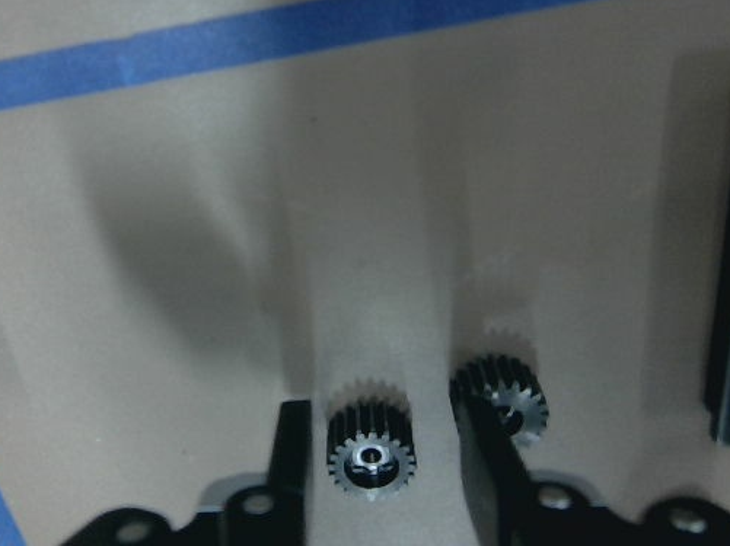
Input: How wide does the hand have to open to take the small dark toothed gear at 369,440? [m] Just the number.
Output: 0.020
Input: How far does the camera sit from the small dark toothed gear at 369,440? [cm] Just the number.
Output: 15.8
